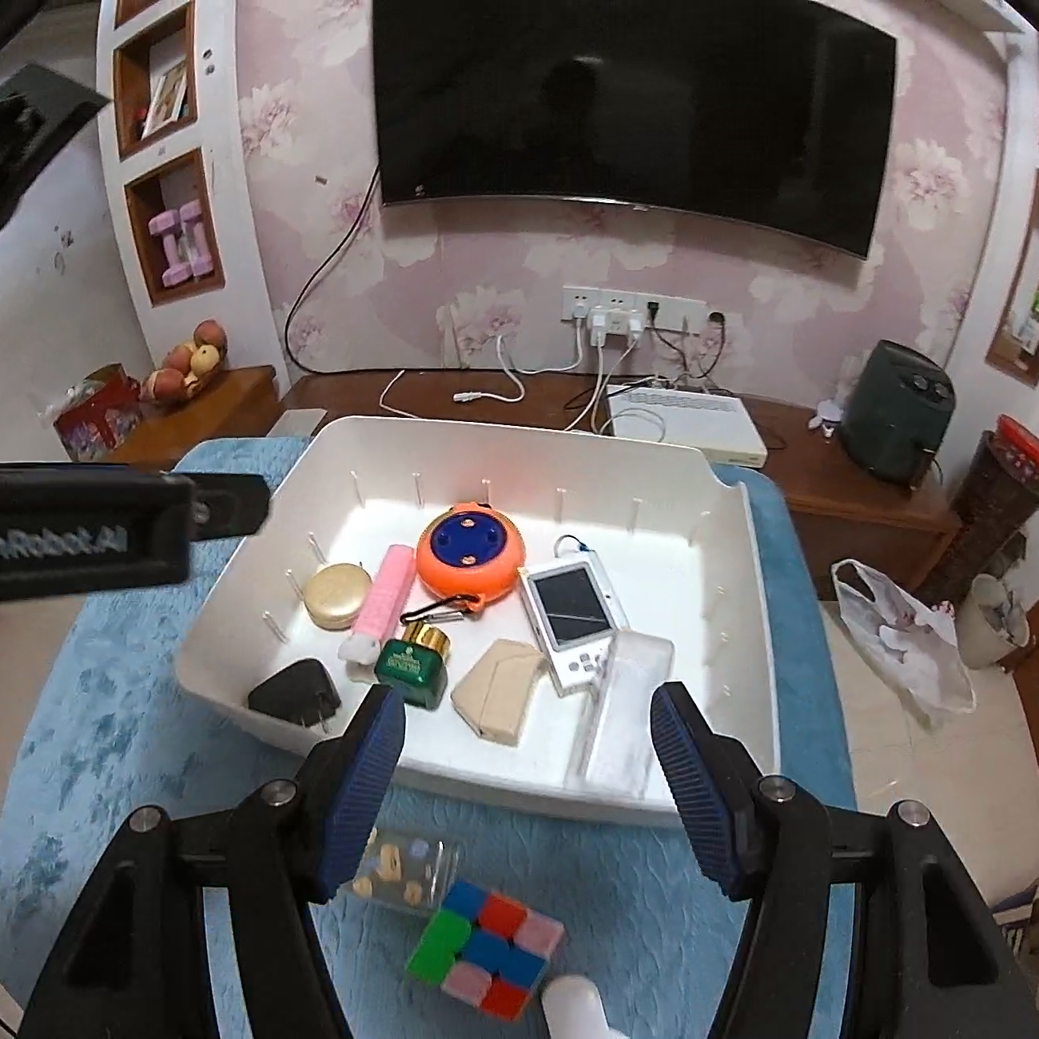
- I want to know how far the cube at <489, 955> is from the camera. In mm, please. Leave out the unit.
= 162
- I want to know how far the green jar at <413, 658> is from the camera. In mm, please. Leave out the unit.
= 276
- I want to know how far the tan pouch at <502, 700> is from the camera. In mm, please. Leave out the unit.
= 274
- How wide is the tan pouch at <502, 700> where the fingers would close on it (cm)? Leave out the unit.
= 4.2
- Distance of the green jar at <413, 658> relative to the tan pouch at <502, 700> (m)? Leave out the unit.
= 0.056
